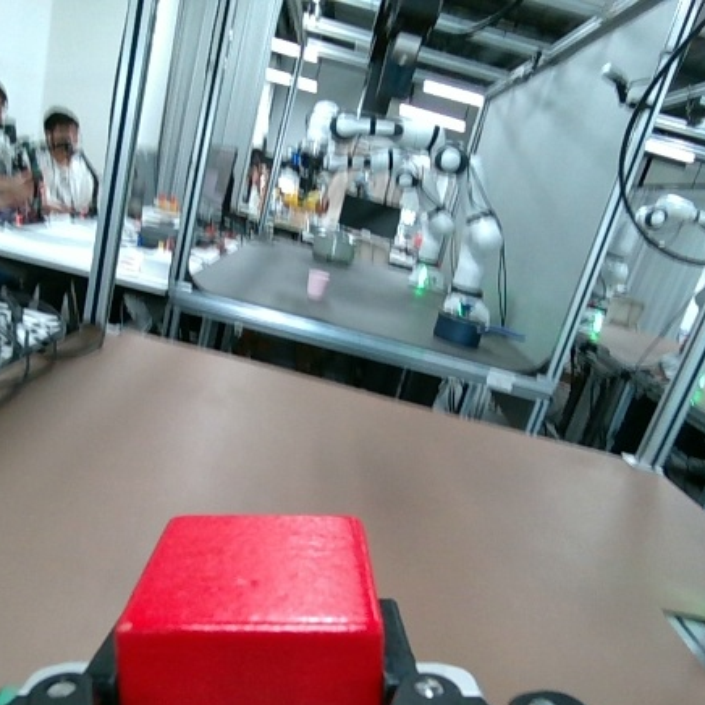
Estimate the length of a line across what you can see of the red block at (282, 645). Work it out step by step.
True size: about 4.8 cm
Opposite edges: (117, 645), (382, 645)
Apparent size = 382 - 117 = 265 px
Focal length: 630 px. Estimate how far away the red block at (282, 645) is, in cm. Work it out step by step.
Distance from the camera = focal length * true size / apparent size = 630 * 4.8 / 265 = 11.4 cm
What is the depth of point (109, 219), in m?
1.33
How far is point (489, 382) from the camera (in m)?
1.95
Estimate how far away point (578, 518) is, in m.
0.97
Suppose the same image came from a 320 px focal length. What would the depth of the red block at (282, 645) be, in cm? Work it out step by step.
Distance from the camera = focal length * true size / apparent size = 320 * 4.8 / 265 = 5.8 cm
